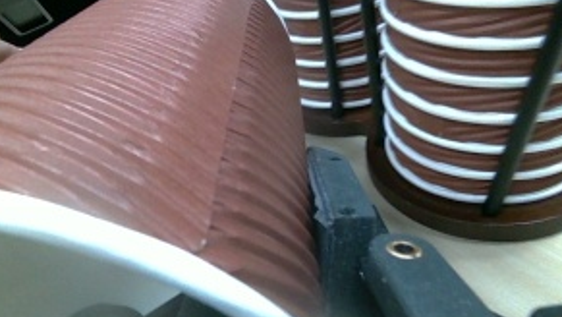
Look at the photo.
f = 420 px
### Can you tell how far point (x=112, y=41) is from the camera? Report lengths in cm.
Point (x=112, y=41) sits about 7.9 cm away.

### Can you tell how far point (x=292, y=254) is from the camera? Report lengths in cm.
Point (x=292, y=254) sits about 6.9 cm away.

### Can you tell how far point (x=387, y=316) is from the camera? Report lengths in cm.
Point (x=387, y=316) sits about 6.5 cm away.

### Can you tell how far point (x=10, y=14) is from the camera? Report lengths in cm.
Point (x=10, y=14) sits about 15.9 cm away.

